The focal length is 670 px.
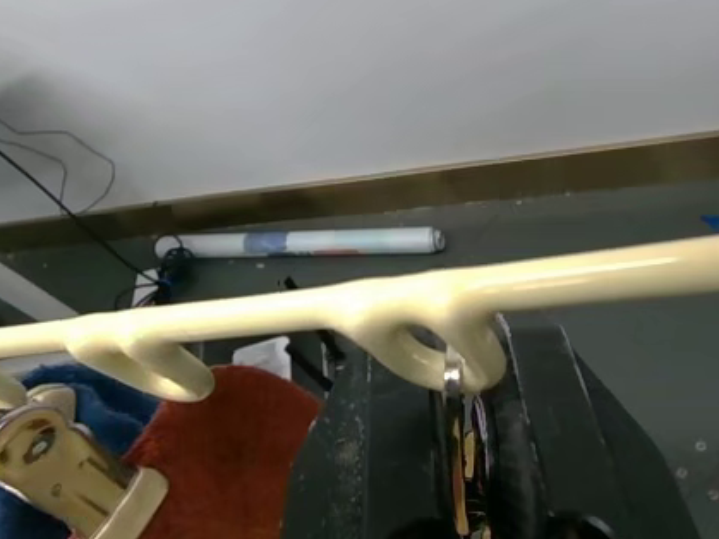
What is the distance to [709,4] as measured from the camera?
0.720 metres

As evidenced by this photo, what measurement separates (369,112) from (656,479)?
0.934 metres

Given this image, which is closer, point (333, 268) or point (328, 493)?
point (328, 493)

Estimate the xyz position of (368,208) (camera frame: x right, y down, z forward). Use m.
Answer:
(0.016, -0.106, 1.163)

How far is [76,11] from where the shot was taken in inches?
34.96

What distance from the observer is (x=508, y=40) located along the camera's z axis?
810 mm

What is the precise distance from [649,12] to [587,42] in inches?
3.06

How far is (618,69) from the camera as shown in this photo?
0.819 m

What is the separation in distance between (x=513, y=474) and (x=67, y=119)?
1.165 metres

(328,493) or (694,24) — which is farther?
(694,24)

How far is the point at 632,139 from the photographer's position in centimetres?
92.4

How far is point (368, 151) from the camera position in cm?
104.5

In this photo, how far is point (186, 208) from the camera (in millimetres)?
1267

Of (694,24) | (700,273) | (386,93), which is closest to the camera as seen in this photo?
(700,273)

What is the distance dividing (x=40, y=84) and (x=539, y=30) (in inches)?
29.34

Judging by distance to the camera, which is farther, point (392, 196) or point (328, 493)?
point (392, 196)

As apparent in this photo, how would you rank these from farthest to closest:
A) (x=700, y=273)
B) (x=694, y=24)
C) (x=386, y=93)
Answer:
(x=386, y=93) > (x=694, y=24) > (x=700, y=273)

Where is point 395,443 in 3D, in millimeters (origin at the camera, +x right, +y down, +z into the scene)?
(4, 17, 66)

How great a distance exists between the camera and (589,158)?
0.959m

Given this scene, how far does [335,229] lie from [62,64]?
499 millimetres

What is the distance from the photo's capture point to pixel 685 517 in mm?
62

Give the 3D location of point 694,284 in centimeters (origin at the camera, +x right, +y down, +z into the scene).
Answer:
(3.2, 0.1, 6.2)

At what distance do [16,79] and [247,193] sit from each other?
1.301 feet
